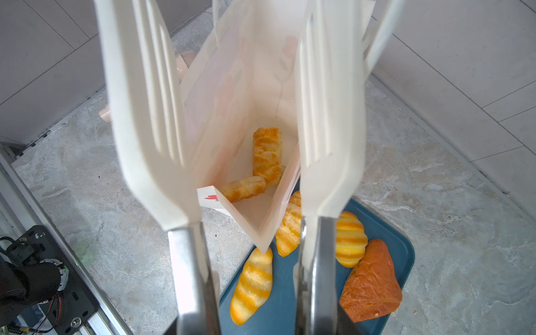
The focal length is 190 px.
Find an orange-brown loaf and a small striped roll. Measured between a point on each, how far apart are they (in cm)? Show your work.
Orange-brown loaf: at (371, 298), depth ≈ 31.9 cm
Small striped roll: at (352, 240), depth ≈ 32.8 cm
Offset across the image ≈ 9.3 cm
Depth offset = 32.8 − 31.9 = 0.9 cm
Straight-line distance = √(offset across the image² + depth offset²) = √(9.3² + 0.9²) = 9.3 cm
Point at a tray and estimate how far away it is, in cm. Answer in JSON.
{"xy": [272, 320], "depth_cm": 34.9}
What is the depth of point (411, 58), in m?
0.391
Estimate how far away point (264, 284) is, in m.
0.330
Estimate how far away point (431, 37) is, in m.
0.348
